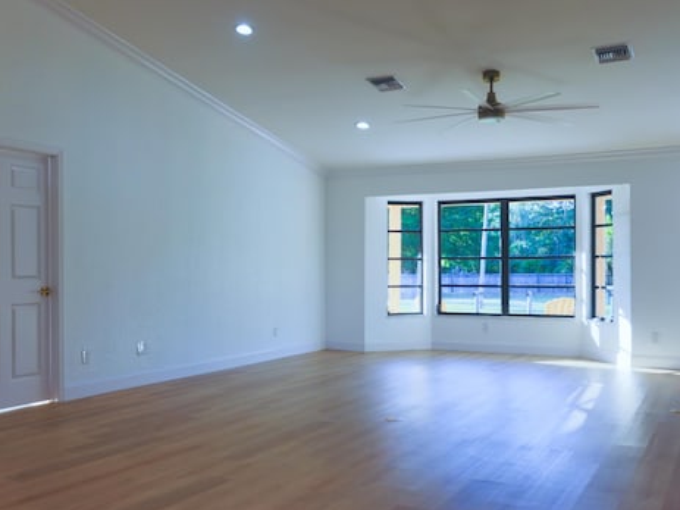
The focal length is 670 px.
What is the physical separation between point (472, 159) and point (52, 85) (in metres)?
5.55

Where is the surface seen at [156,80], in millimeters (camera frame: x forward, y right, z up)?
(6784, -1876, 1784)

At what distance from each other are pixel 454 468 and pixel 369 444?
69 cm

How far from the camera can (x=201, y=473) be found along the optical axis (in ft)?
12.1

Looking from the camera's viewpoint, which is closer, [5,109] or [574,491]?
[574,491]

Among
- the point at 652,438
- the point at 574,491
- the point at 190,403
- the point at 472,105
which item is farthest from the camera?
the point at 472,105

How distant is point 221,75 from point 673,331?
6014 millimetres

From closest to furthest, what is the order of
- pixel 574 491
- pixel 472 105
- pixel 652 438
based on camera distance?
pixel 574 491
pixel 652 438
pixel 472 105

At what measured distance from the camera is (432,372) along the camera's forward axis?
7705 mm

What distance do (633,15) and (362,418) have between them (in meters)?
3.64

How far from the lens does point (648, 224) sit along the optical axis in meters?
8.34

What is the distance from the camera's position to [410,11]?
5284mm

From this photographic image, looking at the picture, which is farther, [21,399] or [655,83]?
[655,83]

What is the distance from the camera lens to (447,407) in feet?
18.5

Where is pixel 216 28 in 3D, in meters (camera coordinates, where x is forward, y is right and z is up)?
(5.90, -1.09, 1.99)

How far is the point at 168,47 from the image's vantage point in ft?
20.9

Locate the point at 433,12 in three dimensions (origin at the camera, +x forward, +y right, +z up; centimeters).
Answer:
(527, 72, 188)

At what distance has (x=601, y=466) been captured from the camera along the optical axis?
12.9 ft

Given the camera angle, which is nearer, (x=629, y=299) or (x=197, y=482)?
(x=197, y=482)

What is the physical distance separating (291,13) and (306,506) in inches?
155

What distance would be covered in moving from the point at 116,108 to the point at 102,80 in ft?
0.94

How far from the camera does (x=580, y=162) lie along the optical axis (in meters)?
8.76

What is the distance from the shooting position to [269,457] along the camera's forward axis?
4043 millimetres
